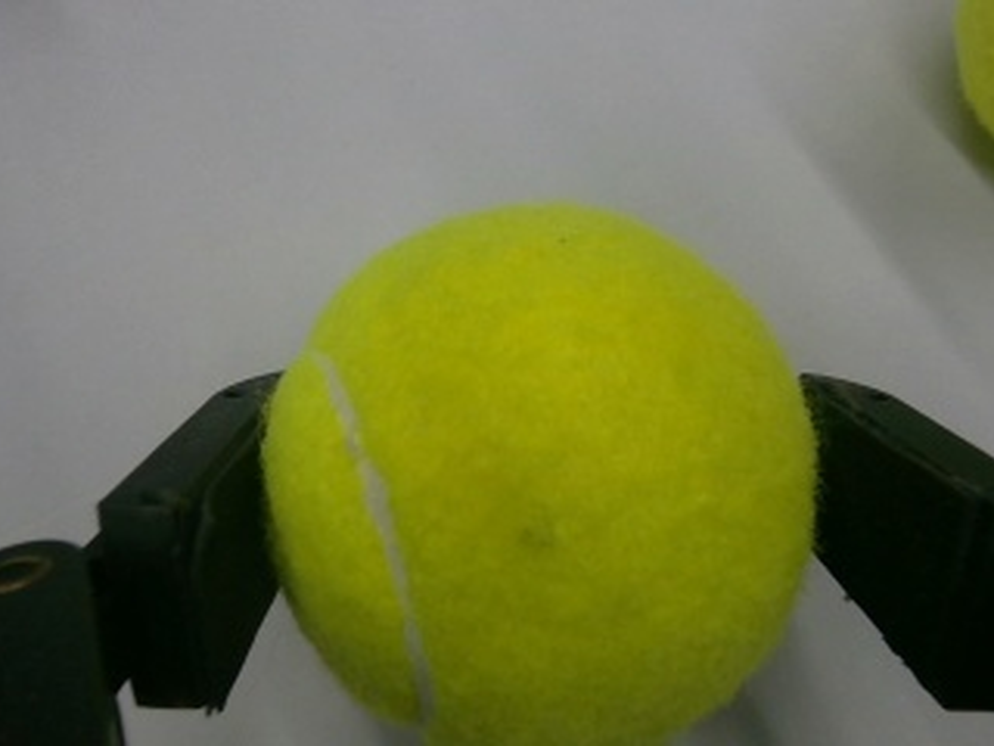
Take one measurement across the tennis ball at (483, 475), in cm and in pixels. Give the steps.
True size ≈ 4.9 cm
Edges: (265, 475), (812, 475)
Apparent size = 812 − 265 = 547 px
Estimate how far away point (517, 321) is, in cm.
5.3
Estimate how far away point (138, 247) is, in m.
0.140
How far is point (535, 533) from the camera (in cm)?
4.9
